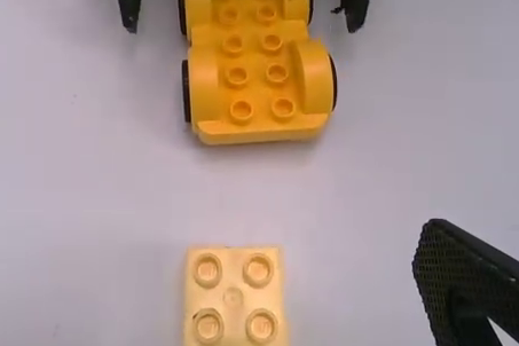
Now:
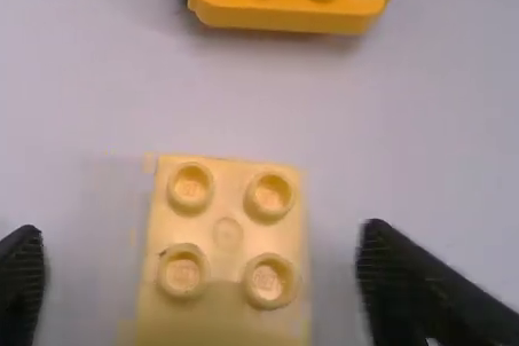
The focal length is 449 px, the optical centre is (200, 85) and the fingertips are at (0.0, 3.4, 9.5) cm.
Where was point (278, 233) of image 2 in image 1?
[266, 294]
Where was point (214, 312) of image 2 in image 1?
out of view
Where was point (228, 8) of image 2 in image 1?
[220, 134]
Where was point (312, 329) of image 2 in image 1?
out of view
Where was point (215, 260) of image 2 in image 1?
[227, 316]
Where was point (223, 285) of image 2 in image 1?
[234, 332]
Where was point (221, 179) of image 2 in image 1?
[225, 262]
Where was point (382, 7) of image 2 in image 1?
[327, 118]
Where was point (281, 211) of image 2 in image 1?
[265, 279]
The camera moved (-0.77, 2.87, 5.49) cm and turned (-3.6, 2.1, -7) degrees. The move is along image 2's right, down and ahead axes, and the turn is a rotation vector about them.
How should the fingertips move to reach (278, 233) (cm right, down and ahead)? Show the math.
Same point in image 1: (266, 294)
Lens distortion: small
Corrected for the turn = (266, 294) rotated by (3.6, -2.1, 7) degrees = (224, 265)
Parallax in x = 224 - 278 = -54 px
Pixels from centre = 224 - 200 = 24 px
Depth = (focal length * move right - pixels from centre * move ahead) / parallax = (449 * (-0.77) - 24 * 5.49) / (-54) = (-345.73 - 131.76) / (-54) = -477.49 / (-54) = 8.8 cm
Right of the camera = (x - centre x) * depth / focal length = (278 - 200) * 8.8 / 449 = 1.5 cm
Down from the camera = (y - centre y) * depth / focal length = (233 - 85) * 8.8 / 449 = 2.9 cm
Offset = (right, down, depth) - fingertips = (1.5, 2.9, 8.8) - (0.0, 3.4, 9.5) = (1.5, -0.5, -0.7) cm
Is that point where the fingertips would close? yes
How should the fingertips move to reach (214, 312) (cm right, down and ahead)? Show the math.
Same point in image 1: out of view, so can't triangulate
Depth by eye: about 8.2 cm
Right of the camera = (x - centre x) * depth / focal length = (214 - 200) * 8.2 / 449 = 0.3 cm
Down from the camera = (y - centre y) * depth / focal length = (312 - 85) * 8.2 / 449 = 4.1 cm
Offset = (right, down, depth) - fingertips = (0.3, 4.1, 8.2) - (0.0, 3.4, 9.5) = (0.3, 0.7, -1.3) cm
Is that point where the fingertips would close? yes
